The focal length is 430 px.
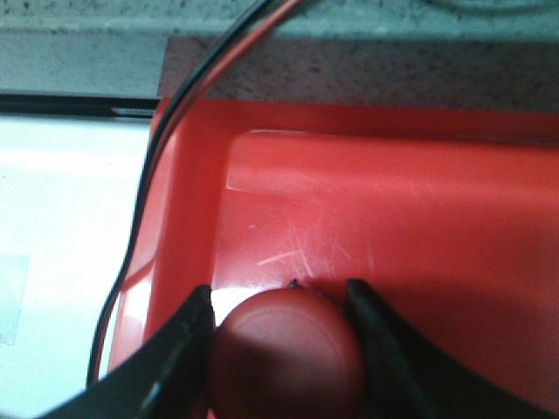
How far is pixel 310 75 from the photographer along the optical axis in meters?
0.113

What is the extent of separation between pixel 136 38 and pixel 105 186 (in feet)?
0.369

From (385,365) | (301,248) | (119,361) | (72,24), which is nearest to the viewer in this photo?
(385,365)

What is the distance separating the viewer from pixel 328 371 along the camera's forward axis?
91 millimetres

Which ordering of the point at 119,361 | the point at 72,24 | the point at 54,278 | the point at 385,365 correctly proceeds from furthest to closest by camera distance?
1. the point at 54,278
2. the point at 119,361
3. the point at 72,24
4. the point at 385,365

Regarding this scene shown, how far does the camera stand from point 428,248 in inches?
6.66

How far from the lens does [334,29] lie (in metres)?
0.094

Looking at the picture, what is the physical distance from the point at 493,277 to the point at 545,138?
0.055 m

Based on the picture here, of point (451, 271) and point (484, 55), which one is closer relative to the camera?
point (484, 55)

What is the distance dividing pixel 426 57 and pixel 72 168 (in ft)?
0.574

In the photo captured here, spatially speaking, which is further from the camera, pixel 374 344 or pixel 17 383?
pixel 17 383

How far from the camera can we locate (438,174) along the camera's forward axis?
6.83 inches

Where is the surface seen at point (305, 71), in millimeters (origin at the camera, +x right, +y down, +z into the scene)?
(7, -33, 111)

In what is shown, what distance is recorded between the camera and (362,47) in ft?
0.318

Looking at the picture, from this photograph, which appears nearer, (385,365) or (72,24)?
(385,365)

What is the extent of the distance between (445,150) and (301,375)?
117 millimetres

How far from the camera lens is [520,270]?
6.36 inches

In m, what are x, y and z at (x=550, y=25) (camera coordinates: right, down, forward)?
(0.054, -0.034, 0.085)

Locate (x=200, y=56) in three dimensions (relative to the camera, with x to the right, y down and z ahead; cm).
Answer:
(-2.0, -3.7, 11.1)

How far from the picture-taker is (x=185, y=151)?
6.52 inches

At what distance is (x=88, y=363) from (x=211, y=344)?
0.328ft

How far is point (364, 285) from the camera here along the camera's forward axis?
109 mm
